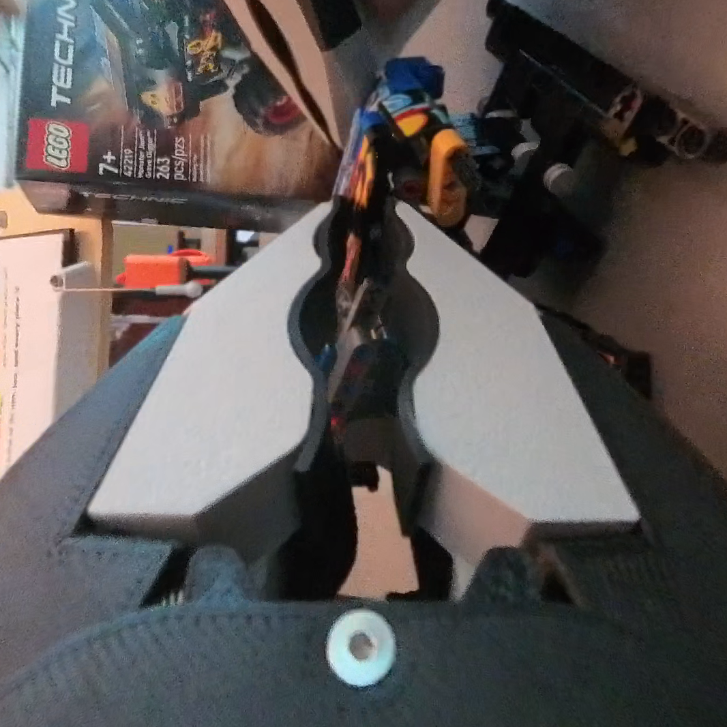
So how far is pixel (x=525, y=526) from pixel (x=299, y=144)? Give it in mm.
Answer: 317 mm
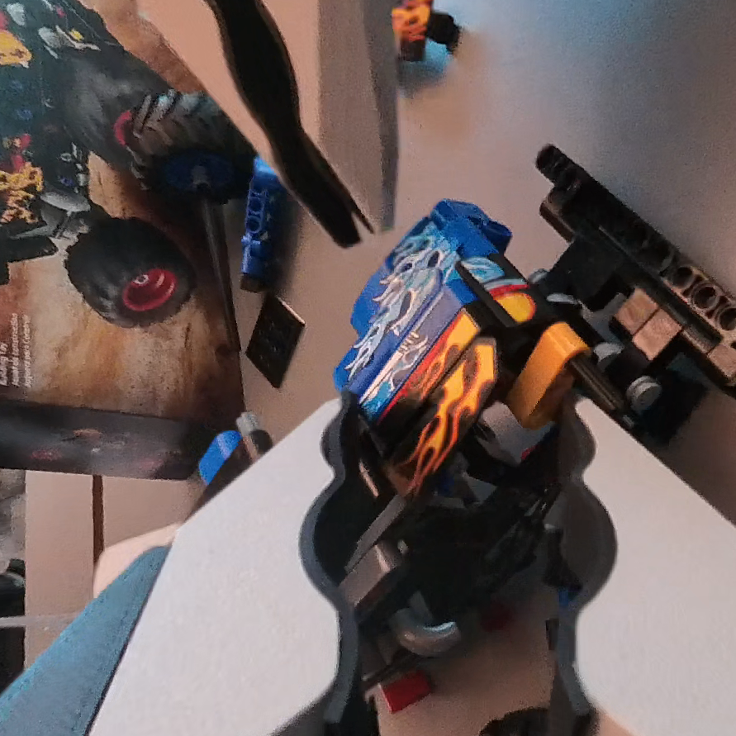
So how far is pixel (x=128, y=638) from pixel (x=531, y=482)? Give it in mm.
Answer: 93 mm
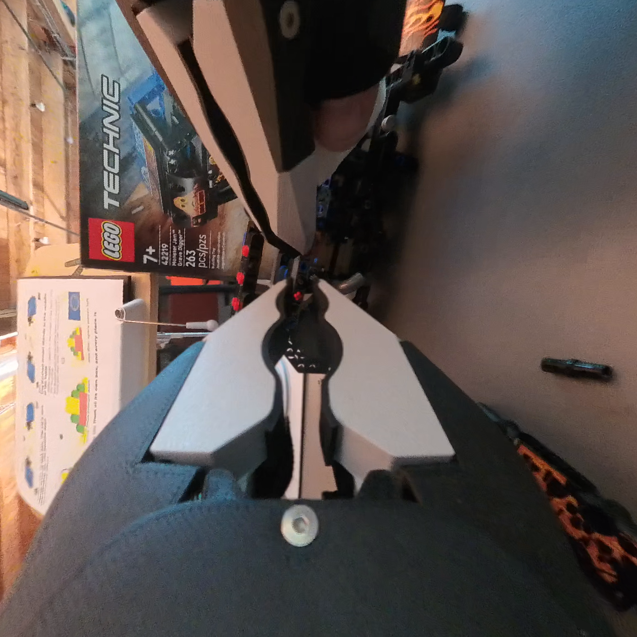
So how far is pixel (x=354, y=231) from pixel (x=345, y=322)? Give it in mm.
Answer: 81 mm
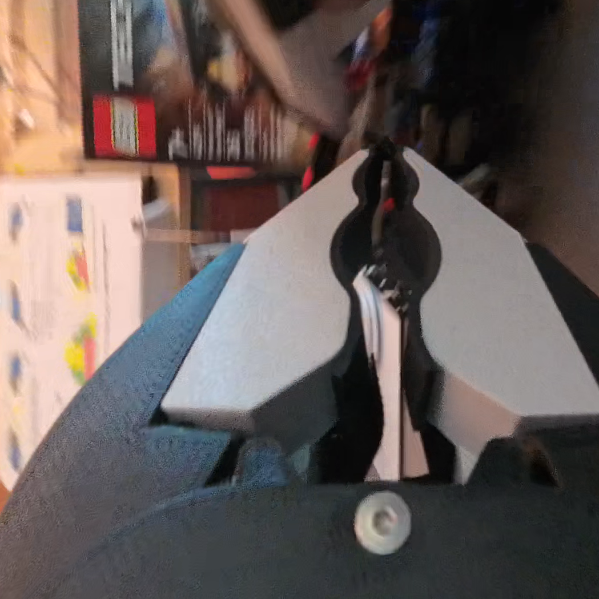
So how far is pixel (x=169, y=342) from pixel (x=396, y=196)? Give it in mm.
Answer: 68 mm
